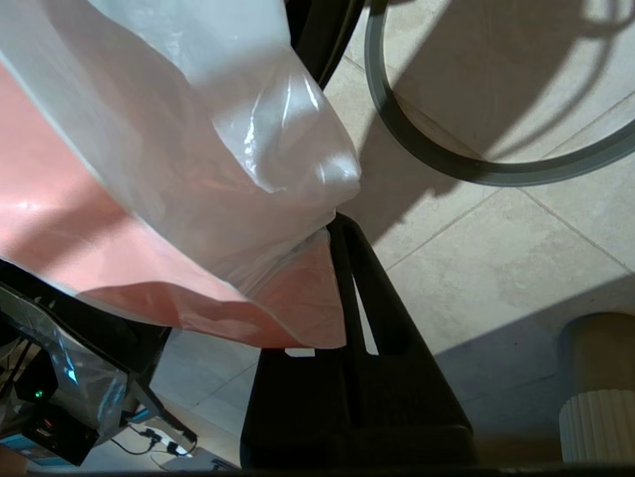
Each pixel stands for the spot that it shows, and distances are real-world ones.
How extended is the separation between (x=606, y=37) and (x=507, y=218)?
0.192m

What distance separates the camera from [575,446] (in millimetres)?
454

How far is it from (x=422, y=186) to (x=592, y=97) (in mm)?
171

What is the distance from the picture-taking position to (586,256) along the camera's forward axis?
0.478 meters

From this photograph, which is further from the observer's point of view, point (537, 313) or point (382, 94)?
point (537, 313)

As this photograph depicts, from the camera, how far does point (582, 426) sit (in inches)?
17.85

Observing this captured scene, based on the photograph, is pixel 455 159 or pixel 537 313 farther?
pixel 537 313

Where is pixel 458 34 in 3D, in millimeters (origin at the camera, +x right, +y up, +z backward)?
(118, 173, -370)

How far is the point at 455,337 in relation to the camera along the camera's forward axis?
639 millimetres

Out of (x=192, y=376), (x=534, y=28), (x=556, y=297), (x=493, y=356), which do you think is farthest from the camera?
(x=192, y=376)

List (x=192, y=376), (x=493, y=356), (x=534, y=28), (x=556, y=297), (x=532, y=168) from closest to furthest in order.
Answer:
(x=534, y=28)
(x=532, y=168)
(x=556, y=297)
(x=493, y=356)
(x=192, y=376)

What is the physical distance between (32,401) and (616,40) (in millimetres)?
788

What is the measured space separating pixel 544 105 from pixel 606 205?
0.412ft

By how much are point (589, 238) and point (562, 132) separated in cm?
13.1

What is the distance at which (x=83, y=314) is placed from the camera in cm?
42.3

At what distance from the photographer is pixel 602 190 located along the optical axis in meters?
0.422

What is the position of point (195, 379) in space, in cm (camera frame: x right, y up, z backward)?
(-30.2, -34.6, -103.8)

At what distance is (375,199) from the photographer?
0.515m

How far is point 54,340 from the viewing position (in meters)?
0.420

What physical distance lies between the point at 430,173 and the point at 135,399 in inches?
19.01

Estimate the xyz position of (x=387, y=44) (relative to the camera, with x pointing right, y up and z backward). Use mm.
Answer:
(63, 175, -393)

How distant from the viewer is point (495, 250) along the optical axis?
0.511 metres

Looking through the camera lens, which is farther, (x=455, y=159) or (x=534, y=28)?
(x=455, y=159)
